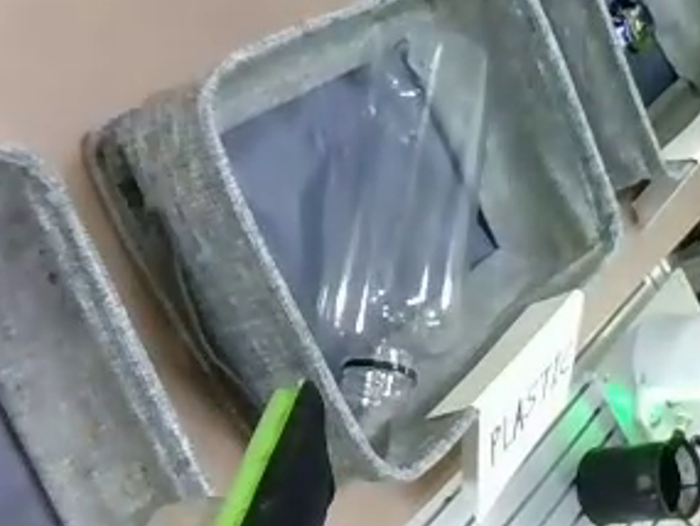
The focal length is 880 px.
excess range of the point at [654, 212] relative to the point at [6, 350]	35.4 cm
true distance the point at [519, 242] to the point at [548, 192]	4.1 cm
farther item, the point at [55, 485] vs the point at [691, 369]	the point at [691, 369]
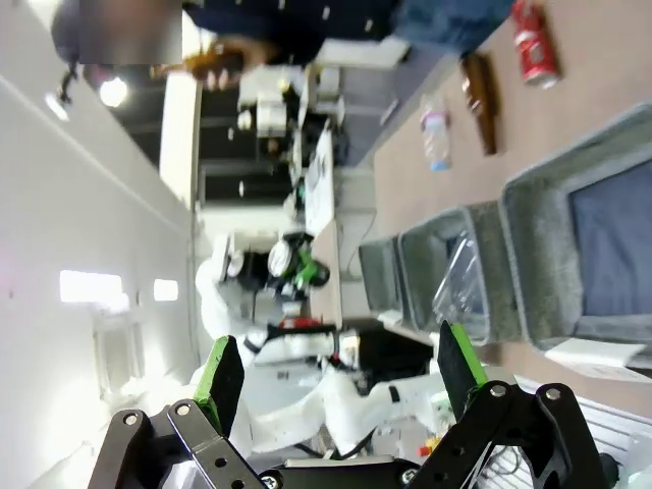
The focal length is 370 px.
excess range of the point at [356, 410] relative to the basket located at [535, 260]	43.6 cm
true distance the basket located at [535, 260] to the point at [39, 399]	234.4 cm
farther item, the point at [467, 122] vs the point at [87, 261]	the point at [87, 261]
